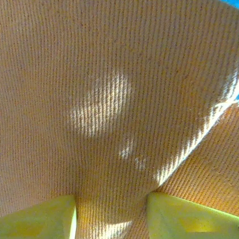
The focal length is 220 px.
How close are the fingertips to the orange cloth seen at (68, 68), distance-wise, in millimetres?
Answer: Roughly 58 mm.
